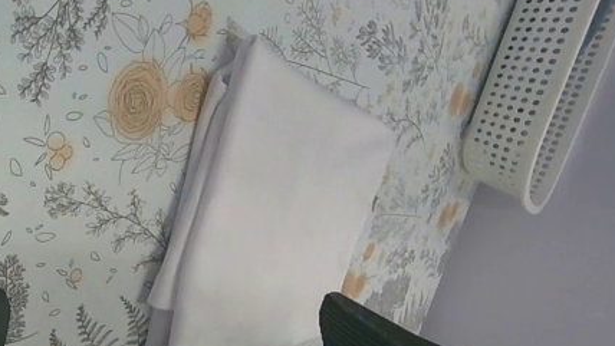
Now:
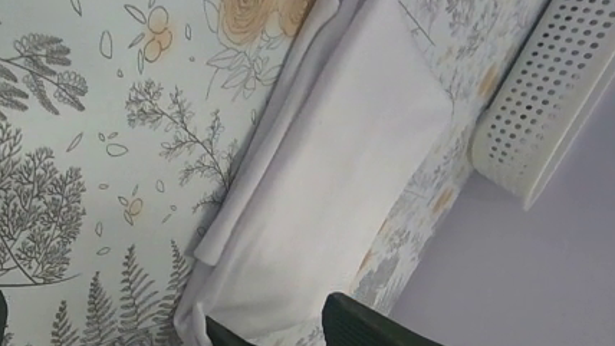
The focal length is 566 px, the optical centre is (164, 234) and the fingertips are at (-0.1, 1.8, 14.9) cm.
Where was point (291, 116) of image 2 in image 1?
[203, 177]
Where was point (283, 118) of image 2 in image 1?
[198, 180]
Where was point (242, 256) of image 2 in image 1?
[194, 296]
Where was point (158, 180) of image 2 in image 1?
[92, 251]
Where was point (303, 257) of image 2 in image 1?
[263, 288]
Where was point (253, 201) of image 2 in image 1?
[188, 250]
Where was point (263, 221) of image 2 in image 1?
[205, 264]
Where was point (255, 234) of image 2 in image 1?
[200, 276]
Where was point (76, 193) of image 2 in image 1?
[17, 273]
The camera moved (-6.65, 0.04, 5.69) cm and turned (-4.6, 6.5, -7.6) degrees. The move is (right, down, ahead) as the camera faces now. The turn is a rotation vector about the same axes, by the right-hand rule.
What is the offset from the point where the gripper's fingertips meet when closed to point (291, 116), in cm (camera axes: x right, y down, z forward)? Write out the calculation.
Same point in image 1: (203, 177)
Lens distortion: small
Corrected for the turn = (203, 177) rotated by (4.6, -6.5, 7.6) degrees = (149, 132)
Parallax in x = 149 - 291 = -142 px
Pixels from centre = 149 - 164 = -15 px
Depth = (focal length * move right - pixels from centre * move ahead) / parallax = (566 * (-6.65) - (-15) * 5.69) / (-142) = (-3763.9 - (-85.35)) / (-142) = -3678.55 / (-142) = 25.9 cm
Right of the camera = (x - centre x) * depth / focal length = (291 - 164) * 25.9 / 566 = 5.8 cm
Down from the camera = (y - centre y) * depth / focal length = (116 - 234) * 25.9 / 566 = -5.4 cm
From the fingertips = (right, down, depth) - fingertips = (5.8, -5.4, 25.9) - (-0.1, 1.8, 14.9) = (5.9, -7.2, 11.0) cm
Is that point where the fingertips would close? no
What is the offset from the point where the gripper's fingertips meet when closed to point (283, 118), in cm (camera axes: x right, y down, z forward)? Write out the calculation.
Same point in image 1: (198, 180)
Lens distortion: small
Corrected for the turn = (198, 180) rotated by (4.6, -6.5, 7.6) degrees = (144, 135)
Parallax in x = 144 - 283 = -139 px
Pixels from centre = 144 - 164 = -20 px
Depth = (focal length * move right - pixels from centre * move ahead) / parallax = (566 * (-6.65) - (-20) * 5.69) / (-139) = (-3763.9 - (-113.8)) / (-139) = -3650.1 / (-139) = 26.3 cm
Right of the camera = (x - centre x) * depth / focal length = (283 - 164) * 26.3 / 566 = 5.5 cm
Down from the camera = (y - centre y) * depth / focal length = (118 - 234) * 26.3 / 566 = -5.4 cm
From the fingertips = (right, down, depth) - fingertips = (5.5, -5.4, 26.3) - (-0.1, 1.8, 14.9) = (5.6, -7.2, 11.4) cm
Is that point where the fingertips would close? no
